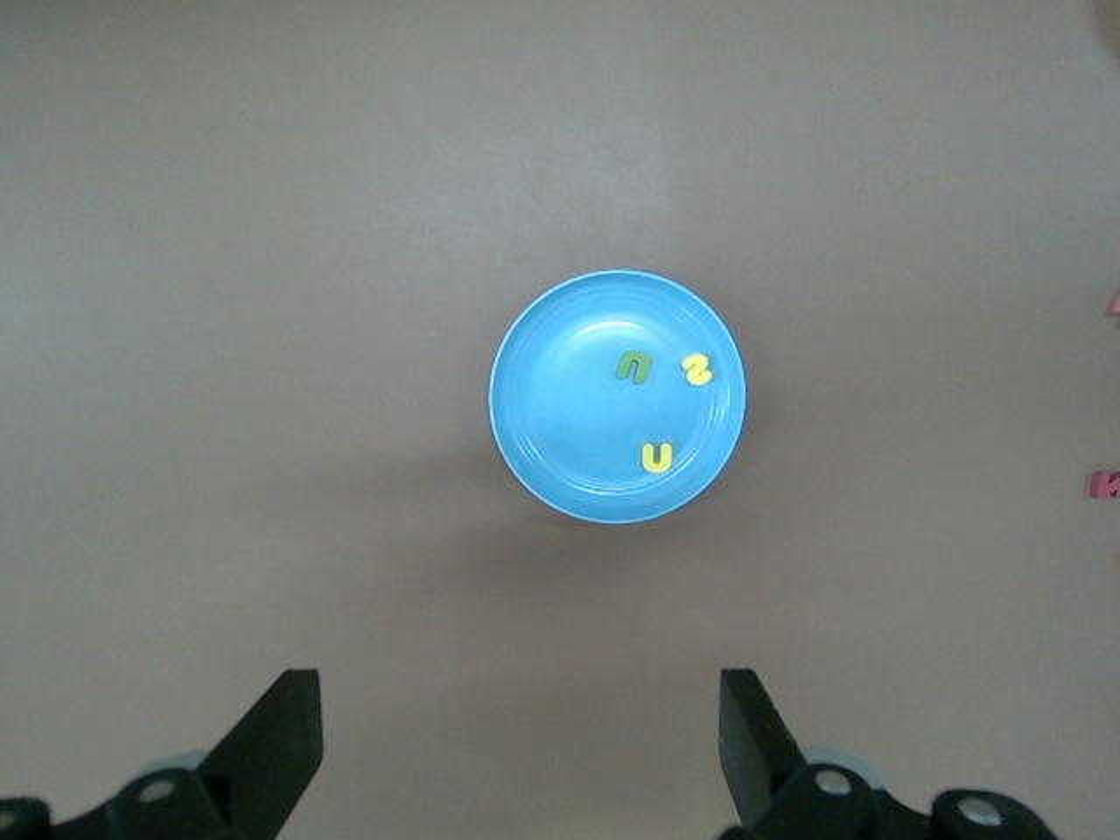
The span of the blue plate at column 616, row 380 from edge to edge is 19.7 centimetres.
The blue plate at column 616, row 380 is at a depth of 53.9 centimetres.
